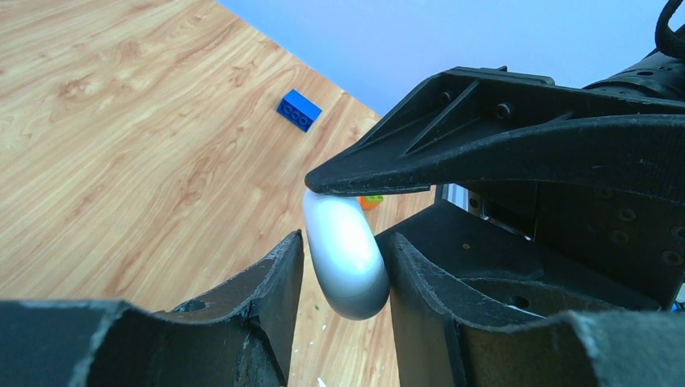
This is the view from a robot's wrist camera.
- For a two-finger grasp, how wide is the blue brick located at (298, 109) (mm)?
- Something like 63 mm.
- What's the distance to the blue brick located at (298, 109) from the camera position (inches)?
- Roughly 23.0 in from the viewpoint.
